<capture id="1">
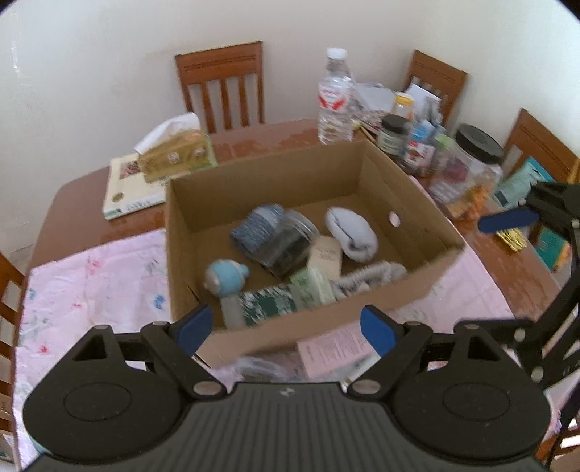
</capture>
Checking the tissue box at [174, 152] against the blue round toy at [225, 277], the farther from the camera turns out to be the tissue box.
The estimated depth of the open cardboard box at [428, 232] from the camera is 29.7 cm.
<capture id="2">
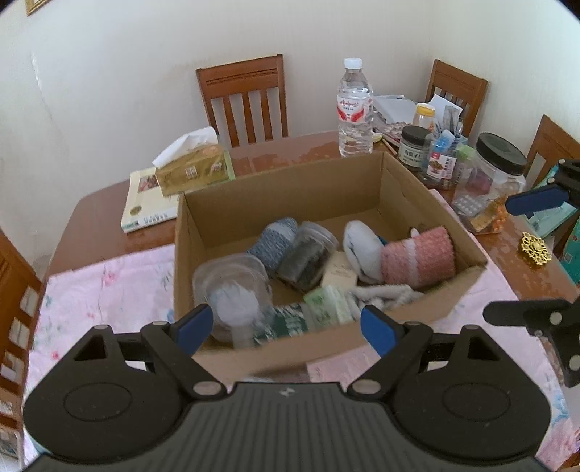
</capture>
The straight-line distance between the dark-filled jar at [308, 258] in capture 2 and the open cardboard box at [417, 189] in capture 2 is 16.2 cm.
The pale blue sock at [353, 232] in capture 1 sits 32.1 cm from the camera.
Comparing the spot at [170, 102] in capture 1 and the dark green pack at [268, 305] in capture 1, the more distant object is the spot at [170, 102] in capture 1.
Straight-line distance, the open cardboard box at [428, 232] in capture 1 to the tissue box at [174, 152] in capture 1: 42.3 cm.
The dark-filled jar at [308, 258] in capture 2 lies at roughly 30.5 cm from the camera.
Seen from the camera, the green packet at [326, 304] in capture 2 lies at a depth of 25.8 cm.
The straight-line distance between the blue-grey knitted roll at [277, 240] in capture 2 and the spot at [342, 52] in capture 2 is 120.0 cm.
